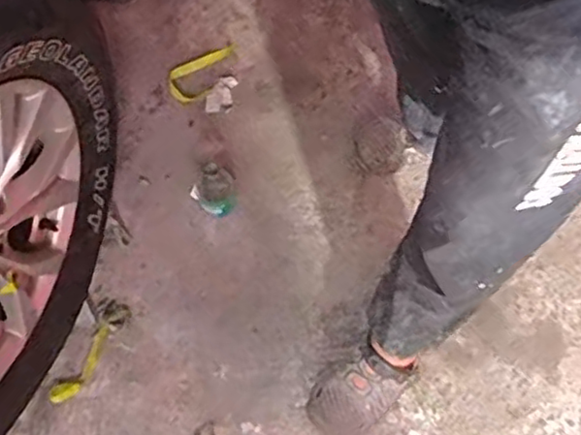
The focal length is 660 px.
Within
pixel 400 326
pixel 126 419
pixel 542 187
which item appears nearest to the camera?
pixel 542 187

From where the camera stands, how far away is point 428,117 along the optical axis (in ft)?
3.953

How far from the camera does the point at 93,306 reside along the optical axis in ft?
3.977

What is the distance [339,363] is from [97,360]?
0.430 metres

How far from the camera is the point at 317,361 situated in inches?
46.19

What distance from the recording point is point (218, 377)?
3.876 feet

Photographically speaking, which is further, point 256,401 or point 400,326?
point 256,401

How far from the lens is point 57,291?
1.128 metres

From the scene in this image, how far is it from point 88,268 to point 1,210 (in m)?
0.319

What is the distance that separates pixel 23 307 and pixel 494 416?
82.0cm

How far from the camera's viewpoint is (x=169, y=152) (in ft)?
4.307

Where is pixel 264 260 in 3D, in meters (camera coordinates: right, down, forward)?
(-0.050, 0.081, 1.255)

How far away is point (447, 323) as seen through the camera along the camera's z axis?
96.7cm

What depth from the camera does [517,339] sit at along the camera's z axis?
1.217 meters

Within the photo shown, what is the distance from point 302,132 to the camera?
1347 mm

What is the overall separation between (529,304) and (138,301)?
71.5 centimetres

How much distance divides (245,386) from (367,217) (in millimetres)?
386

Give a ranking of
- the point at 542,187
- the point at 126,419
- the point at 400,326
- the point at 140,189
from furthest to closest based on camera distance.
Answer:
1. the point at 140,189
2. the point at 126,419
3. the point at 400,326
4. the point at 542,187

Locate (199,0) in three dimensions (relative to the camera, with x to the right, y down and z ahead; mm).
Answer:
(-200, -477, 1447)

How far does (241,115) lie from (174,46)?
0.217 meters

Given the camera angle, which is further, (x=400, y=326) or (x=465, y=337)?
(x=465, y=337)

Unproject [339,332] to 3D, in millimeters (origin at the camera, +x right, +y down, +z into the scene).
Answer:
(88, 206, 1188)

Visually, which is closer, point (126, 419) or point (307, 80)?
point (126, 419)
